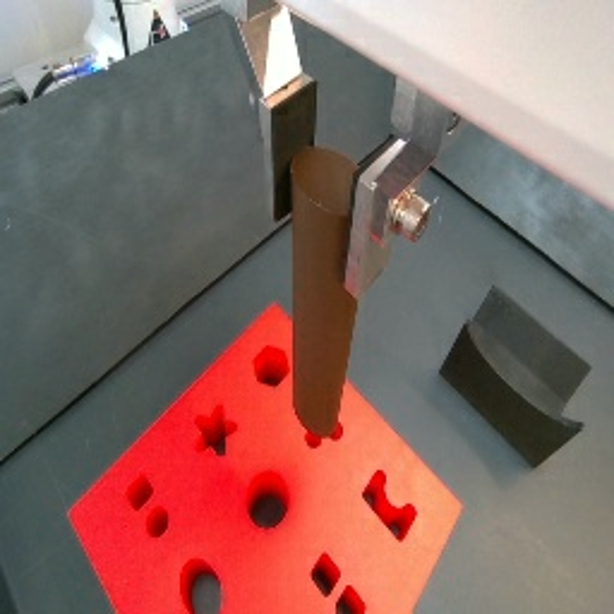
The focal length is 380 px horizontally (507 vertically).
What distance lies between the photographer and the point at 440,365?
438 millimetres

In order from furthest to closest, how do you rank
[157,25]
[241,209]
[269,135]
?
[157,25] > [241,209] > [269,135]

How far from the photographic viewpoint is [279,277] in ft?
1.583

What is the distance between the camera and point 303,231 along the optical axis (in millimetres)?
145

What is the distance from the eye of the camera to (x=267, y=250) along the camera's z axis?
0.503 meters

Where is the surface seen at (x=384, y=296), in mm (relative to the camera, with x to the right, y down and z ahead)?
(109, -13, 480)

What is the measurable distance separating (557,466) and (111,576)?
426 mm

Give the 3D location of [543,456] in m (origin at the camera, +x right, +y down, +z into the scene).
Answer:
(0.243, 0.110, 0.371)

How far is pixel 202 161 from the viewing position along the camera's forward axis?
44.6 centimetres

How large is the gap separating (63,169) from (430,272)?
0.436m

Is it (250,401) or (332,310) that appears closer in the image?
(332,310)

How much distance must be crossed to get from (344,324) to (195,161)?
1.088ft

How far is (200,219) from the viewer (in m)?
0.449

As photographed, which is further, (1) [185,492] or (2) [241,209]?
(2) [241,209]

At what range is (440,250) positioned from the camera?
1.720 ft

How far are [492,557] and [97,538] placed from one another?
13.51 inches

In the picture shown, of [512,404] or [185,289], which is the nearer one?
[512,404]

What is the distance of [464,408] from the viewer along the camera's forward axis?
1.358 feet

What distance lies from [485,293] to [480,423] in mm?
146

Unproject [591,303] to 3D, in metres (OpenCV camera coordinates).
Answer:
(0.388, -0.006, 0.495)

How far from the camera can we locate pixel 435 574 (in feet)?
1.104

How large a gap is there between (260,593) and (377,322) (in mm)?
267

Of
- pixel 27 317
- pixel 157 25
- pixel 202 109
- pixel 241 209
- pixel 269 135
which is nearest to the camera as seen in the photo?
pixel 269 135
